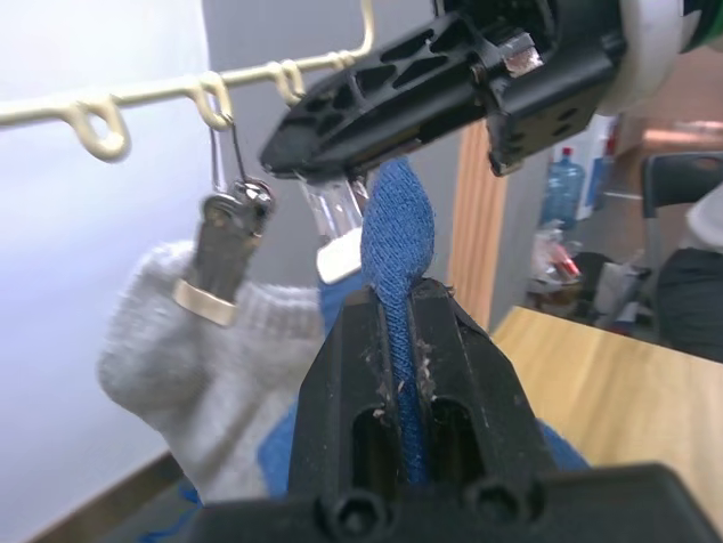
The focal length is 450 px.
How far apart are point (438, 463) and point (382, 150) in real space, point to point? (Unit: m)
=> 0.086 meters
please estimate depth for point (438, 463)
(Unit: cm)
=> 6.8 centimeters
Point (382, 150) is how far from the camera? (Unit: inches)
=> 5.0 inches
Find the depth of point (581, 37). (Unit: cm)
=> 10.6 centimeters
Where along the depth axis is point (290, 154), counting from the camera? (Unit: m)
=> 0.130 meters
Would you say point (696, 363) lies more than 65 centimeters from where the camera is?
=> No
